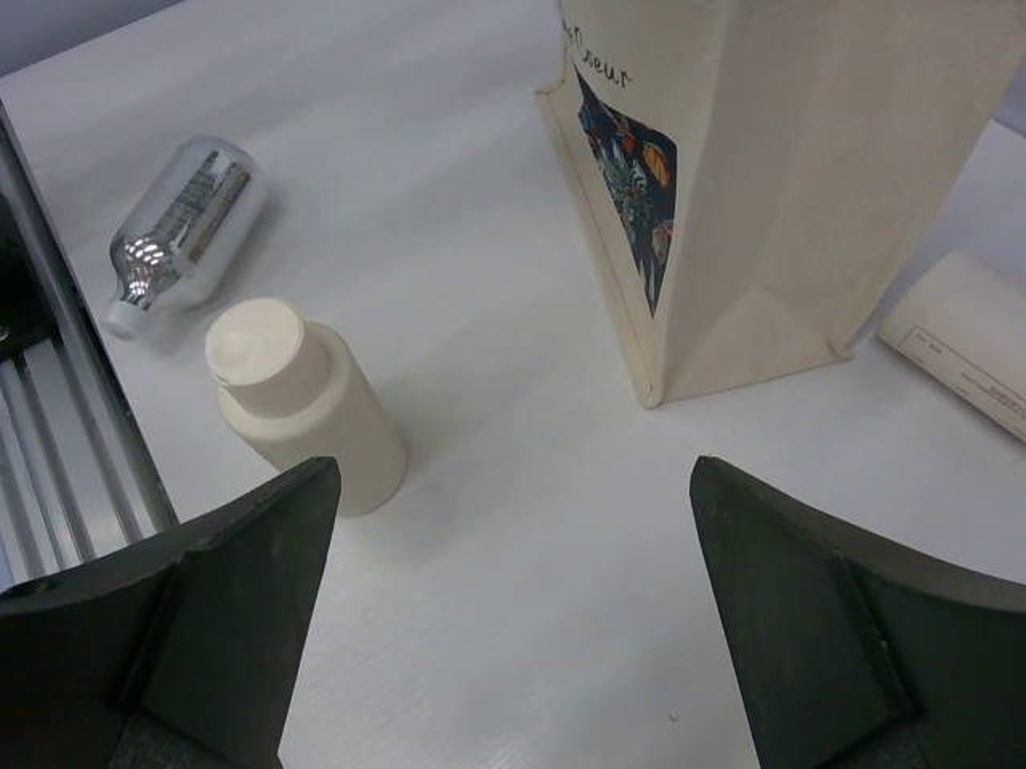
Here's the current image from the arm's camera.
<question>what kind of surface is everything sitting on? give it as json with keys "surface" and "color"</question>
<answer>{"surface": "smooth flat tabletop", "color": "white"}</answer>
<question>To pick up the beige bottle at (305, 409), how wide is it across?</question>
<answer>2.6 inches</answer>
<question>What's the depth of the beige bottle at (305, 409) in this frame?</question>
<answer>11.7 inches</answer>
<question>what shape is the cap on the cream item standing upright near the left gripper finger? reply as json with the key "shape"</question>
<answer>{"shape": "cylinder"}</answer>
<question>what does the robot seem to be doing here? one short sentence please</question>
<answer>it seems to be getting ready to pick up one of the items in front of its open gripper.</answer>
